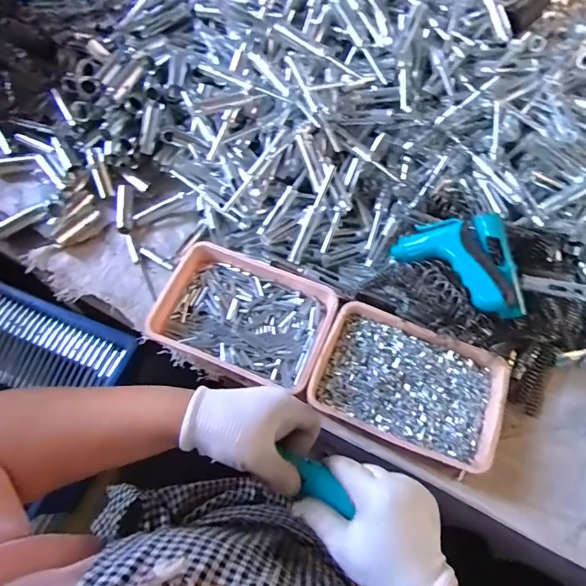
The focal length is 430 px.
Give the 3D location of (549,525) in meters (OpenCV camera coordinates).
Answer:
(0.274, 0.247, 0.461)

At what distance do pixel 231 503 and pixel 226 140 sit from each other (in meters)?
0.48

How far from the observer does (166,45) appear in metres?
0.62

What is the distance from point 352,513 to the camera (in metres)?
0.36

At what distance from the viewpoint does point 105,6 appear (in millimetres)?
627

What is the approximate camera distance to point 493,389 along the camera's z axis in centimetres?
48.7

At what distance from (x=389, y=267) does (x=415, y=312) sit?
0.07 m

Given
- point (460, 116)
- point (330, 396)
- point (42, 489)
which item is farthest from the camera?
point (460, 116)

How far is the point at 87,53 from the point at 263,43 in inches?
9.87

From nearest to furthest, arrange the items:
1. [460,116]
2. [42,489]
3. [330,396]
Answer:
[42,489], [330,396], [460,116]

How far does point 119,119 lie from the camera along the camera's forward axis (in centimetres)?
59.4

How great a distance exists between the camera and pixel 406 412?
0.48 metres

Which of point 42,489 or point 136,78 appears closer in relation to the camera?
point 42,489

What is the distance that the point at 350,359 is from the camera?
1.669 ft

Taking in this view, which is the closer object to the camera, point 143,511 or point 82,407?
point 82,407

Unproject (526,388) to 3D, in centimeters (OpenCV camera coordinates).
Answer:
(27.3, 11.2, 50.6)

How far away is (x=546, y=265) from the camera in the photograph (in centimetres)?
53.4

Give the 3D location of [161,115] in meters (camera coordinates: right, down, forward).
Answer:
(-0.182, -0.244, 0.597)

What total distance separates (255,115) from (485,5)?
318 millimetres

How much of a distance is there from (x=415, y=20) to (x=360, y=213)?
250 mm

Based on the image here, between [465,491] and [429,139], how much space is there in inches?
16.75

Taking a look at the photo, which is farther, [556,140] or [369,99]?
[369,99]

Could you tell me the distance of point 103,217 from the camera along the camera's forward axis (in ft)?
1.97
